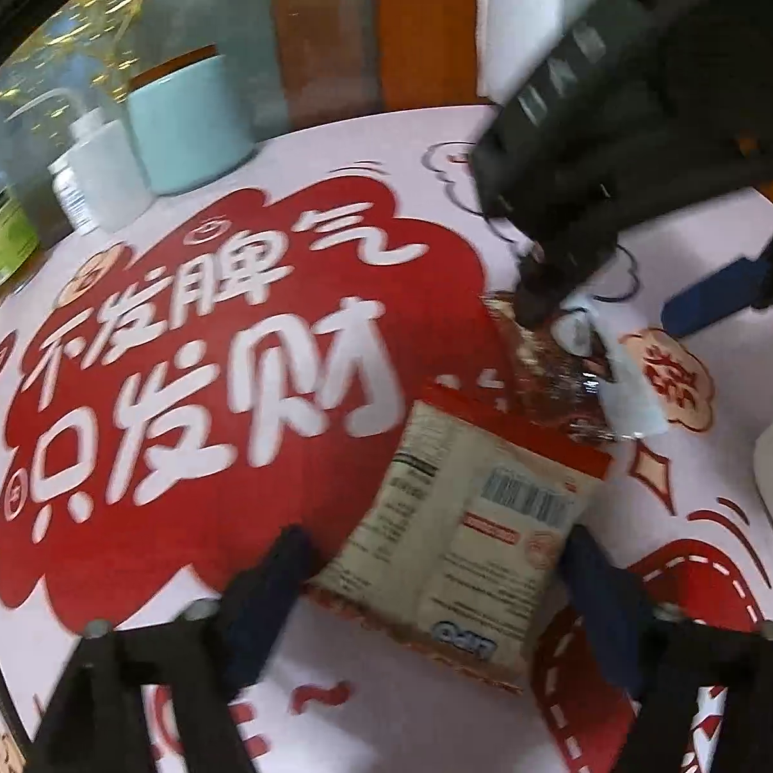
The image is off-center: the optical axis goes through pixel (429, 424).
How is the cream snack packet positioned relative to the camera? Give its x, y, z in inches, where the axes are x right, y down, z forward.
[0.6, 0.8, 4.5]
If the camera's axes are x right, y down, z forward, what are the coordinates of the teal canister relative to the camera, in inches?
[-7.5, -10.0, 9.5]
